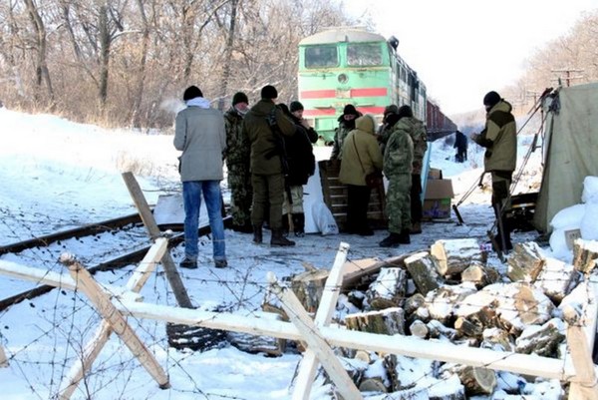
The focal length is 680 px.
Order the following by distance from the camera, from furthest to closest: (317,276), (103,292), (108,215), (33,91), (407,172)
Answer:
(33,91)
(108,215)
(407,172)
(317,276)
(103,292)

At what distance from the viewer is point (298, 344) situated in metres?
4.87

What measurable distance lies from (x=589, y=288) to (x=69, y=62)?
29460 millimetres

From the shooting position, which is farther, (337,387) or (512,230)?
(512,230)

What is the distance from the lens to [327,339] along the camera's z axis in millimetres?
2883

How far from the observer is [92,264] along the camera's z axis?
6.90 meters

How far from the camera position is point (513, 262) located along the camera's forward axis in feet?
19.0

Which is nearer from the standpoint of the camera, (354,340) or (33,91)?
(354,340)

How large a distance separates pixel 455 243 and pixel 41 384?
3638mm

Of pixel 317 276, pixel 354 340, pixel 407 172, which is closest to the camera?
pixel 354 340

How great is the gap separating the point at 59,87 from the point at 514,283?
1051 inches

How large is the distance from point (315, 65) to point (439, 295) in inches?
556

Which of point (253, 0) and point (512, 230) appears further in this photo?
point (253, 0)

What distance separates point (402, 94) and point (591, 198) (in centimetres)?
1326

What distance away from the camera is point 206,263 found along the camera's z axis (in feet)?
24.1

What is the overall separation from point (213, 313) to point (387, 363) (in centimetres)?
156

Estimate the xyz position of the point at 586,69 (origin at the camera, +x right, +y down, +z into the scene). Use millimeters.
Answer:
(20828, -9458, 49094)

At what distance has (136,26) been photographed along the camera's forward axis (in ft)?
105

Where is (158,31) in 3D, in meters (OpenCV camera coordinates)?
(-6.34, -7.62, 30.67)

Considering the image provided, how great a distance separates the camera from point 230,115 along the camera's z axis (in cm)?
890

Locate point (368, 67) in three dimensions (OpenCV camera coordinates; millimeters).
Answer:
(1846, -3533, 18062)

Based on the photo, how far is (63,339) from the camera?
4.73 meters

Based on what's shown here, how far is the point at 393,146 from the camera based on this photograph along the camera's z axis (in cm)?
855
